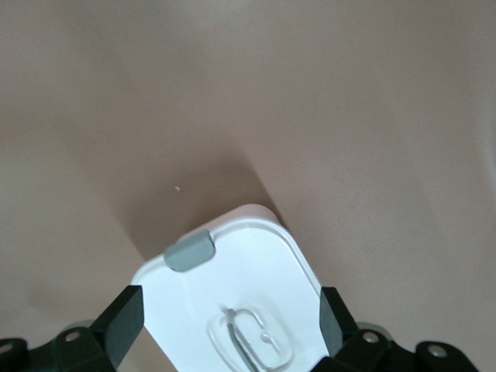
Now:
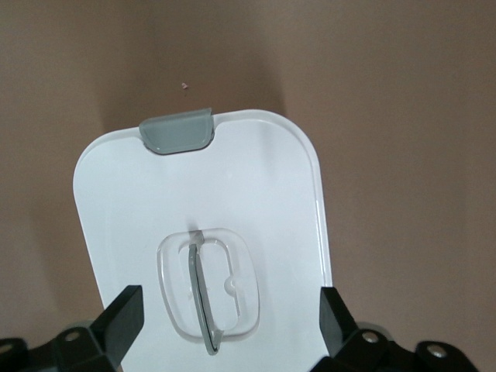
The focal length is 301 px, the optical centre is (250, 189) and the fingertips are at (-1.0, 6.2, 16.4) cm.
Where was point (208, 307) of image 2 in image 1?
[255, 355]
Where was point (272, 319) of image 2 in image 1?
[302, 348]
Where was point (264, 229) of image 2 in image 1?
[273, 293]
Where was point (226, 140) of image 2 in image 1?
[225, 248]
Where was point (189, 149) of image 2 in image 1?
[202, 262]
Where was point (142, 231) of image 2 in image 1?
[190, 322]
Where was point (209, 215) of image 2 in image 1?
[232, 297]
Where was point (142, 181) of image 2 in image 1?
[179, 291]
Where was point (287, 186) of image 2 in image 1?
[278, 264]
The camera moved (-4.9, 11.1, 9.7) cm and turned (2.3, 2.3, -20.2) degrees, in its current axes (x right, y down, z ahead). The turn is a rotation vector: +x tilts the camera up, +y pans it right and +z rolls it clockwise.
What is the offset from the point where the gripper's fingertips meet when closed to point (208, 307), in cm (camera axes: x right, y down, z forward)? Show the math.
Same point in image 1: (255, 355)
Lens distortion: small
With the camera's turn undone = (255, 355) rotated by (-2.3, -2.3, 20.2) degrees = (182, 361)
Disparity in y = 361 - 307 = 54 px
Pixels from centre = 361 - 189 = 172 px
Depth = (focal length * move down - pixels from centre * move ahead) / disparity = (301 * 11.1 - 172 * 9.7) / 54 = (3341.1 - 1668.4) / 54 = 1672.7 / 54 = 31.0 cm
Right of the camera = (x - centre x) * depth / focal length = (208 - 250) * 31.0 / 301 = -4.3 cm
Down from the camera = (y - centre y) * depth / focal length = (307 - 189) * 31.0 / 301 = 12.2 cm
Offset = (right, down, depth) - fingertips = (-4.3, 12.2, 31.0) - (-1.0, 6.2, 16.4) = (-3.3, 6.0, 14.6) cm
Would closing now pinch that exact spot? no
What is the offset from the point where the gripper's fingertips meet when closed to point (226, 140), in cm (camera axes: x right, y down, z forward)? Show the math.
Same point in image 1: (225, 248)
Lens distortion: small
With the camera's turn undone = (225, 248) rotated by (-2.3, -2.3, 20.2) degrees = (192, 246)
Disparity in y = 246 - 140 = 106 px
Pixels from centre = 246 - 189 = 57 px
Depth = (focal length * move down - pixels from centre * move ahead) / disparity = (301 * 11.1 - 57 * 9.7) / 106 = (3341.1 - 552.9) / 106 = 2788.2 / 106 = 26.3 cm
Right of the camera = (x - centre x) * depth / focal length = (226 - 250) * 26.3 / 301 = -2.1 cm
Down from the camera = (y - centre y) * depth / focal length = (140 - 189) * 26.3 / 301 = -4.3 cm
Offset = (right, down, depth) - fingertips = (-2.1, -4.3, 26.3) - (-1.0, 6.2, 16.4) = (-1.1, -10.5, 9.9) cm
Would closing now pinch that exact spot? no
